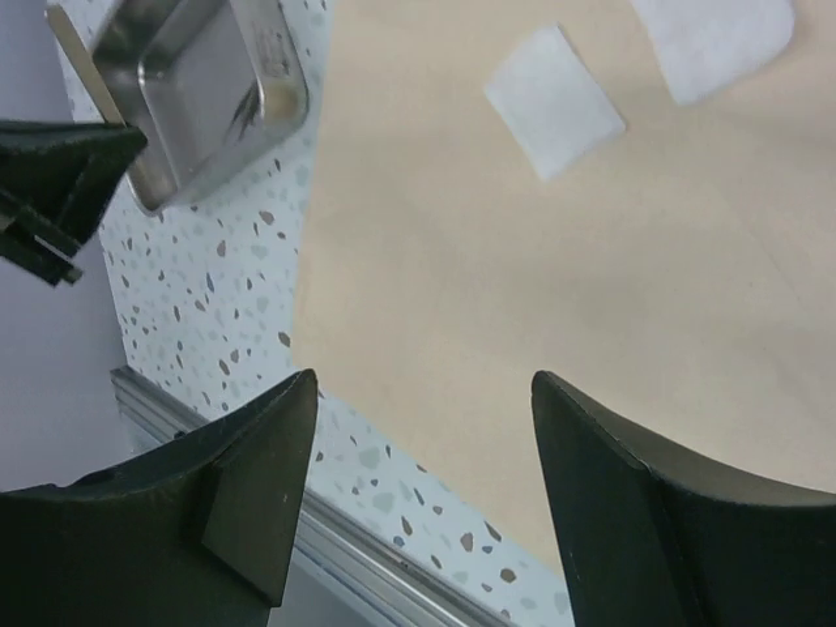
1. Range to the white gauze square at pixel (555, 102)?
0.260 m
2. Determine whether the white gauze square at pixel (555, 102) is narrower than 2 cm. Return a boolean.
false
